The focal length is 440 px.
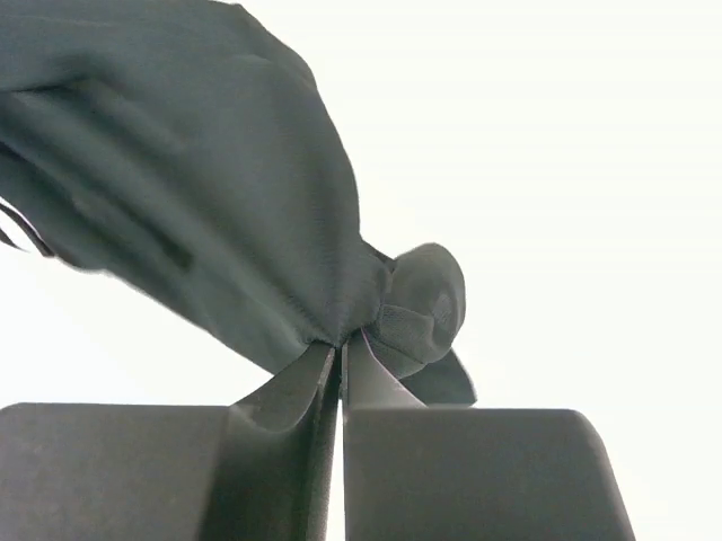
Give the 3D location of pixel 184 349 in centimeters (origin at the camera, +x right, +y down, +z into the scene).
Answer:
(-18.1, 7.4, 45.1)

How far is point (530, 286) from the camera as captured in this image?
1.370 feet

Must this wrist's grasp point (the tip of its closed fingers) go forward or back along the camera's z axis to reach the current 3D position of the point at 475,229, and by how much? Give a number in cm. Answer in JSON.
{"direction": "forward", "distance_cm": 27.6}

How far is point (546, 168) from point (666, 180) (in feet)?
0.357

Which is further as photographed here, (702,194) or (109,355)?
(109,355)

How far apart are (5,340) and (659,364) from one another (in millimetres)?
668

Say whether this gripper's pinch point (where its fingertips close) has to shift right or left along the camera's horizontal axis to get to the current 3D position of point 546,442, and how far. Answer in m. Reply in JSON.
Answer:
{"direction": "right", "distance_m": 0.020}

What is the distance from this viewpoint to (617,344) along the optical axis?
40.7cm

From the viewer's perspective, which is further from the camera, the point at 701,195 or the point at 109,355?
the point at 109,355

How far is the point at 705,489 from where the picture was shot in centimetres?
39.4

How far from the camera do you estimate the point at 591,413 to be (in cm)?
40.7

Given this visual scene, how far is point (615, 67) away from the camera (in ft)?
1.366

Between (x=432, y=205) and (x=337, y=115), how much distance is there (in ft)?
0.437

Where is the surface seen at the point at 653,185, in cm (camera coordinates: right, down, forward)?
(27.3, -8.6, 40.8)

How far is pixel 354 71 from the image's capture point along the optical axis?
446 millimetres

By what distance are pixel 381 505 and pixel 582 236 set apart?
0.440 meters

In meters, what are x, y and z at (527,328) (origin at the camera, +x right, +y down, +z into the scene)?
(0.157, 0.048, 0.417)

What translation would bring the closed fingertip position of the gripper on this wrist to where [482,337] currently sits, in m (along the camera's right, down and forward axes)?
(0.122, 0.041, 0.272)

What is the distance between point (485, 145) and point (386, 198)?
4.28 inches

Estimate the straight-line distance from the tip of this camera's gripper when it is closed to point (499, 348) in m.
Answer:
0.307

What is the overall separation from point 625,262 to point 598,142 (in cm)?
11.6

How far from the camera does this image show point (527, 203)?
42.1cm

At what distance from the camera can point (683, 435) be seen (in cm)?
39.8

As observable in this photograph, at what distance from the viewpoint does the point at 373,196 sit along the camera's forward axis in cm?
43.8
